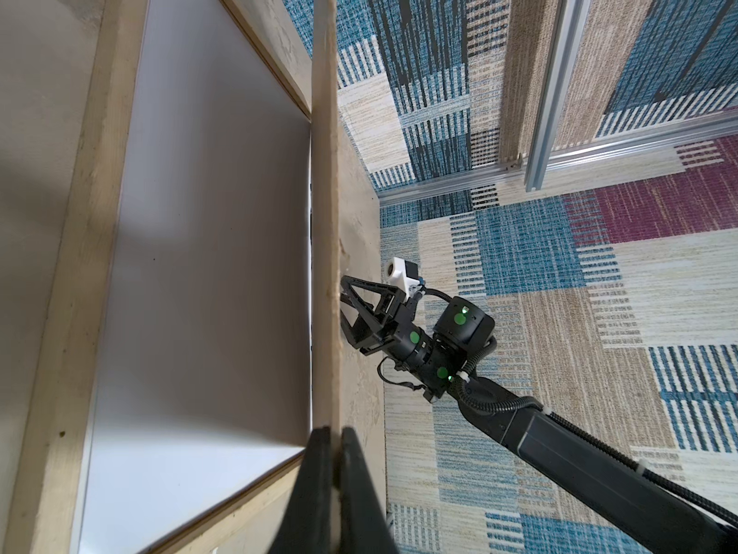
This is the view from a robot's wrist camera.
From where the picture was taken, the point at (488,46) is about 55.4 centimeters away.
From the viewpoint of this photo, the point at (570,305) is 69.7 centimeters away.
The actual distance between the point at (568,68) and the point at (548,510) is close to 70.3 centimeters.
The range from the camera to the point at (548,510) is 61.0 centimeters.
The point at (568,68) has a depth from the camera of 51.1 centimeters.
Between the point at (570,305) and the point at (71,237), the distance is 79.7 centimeters.
